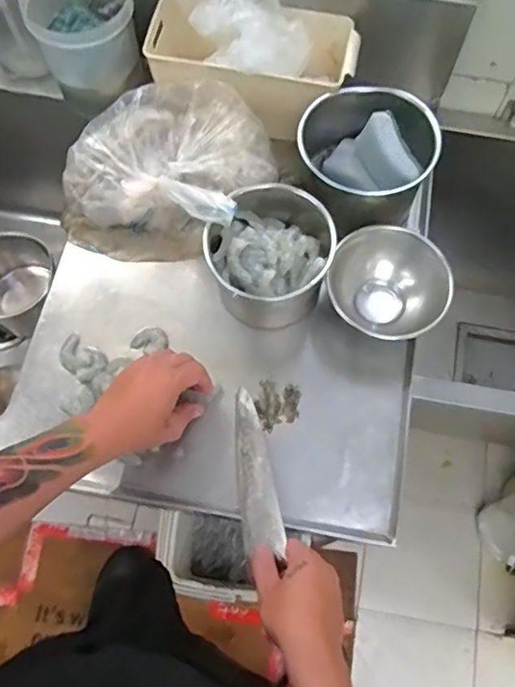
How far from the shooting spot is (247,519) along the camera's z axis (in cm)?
63.0

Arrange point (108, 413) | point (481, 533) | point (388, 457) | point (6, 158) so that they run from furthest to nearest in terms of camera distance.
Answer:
point (481, 533) > point (6, 158) > point (388, 457) > point (108, 413)

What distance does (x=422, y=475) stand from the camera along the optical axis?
1493 millimetres

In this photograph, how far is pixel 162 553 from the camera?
1084 mm

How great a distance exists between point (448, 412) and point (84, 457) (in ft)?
3.632

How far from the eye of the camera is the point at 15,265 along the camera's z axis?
3.857 feet

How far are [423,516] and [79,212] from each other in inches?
47.13

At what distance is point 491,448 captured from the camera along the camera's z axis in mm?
1406

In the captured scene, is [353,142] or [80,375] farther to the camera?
[353,142]

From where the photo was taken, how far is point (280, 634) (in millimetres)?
503

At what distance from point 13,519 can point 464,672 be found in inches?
49.80

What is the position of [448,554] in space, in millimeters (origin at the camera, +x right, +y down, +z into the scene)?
(509, 562, 1444)

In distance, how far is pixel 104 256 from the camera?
0.793 m

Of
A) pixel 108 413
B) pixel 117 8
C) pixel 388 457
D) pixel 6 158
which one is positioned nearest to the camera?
pixel 108 413

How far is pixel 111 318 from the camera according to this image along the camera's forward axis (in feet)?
2.469

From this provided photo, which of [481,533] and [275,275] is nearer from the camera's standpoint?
[275,275]

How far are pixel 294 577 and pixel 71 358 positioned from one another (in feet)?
1.296

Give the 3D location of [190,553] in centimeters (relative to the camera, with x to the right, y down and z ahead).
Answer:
(-15.6, 49.1, 129.0)

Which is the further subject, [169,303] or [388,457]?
[169,303]

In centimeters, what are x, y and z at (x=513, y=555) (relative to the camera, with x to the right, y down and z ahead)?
(60.7, 50.1, 127.7)

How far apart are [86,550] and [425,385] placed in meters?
0.977

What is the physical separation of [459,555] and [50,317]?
120.4 cm

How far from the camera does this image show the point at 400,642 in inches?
53.01
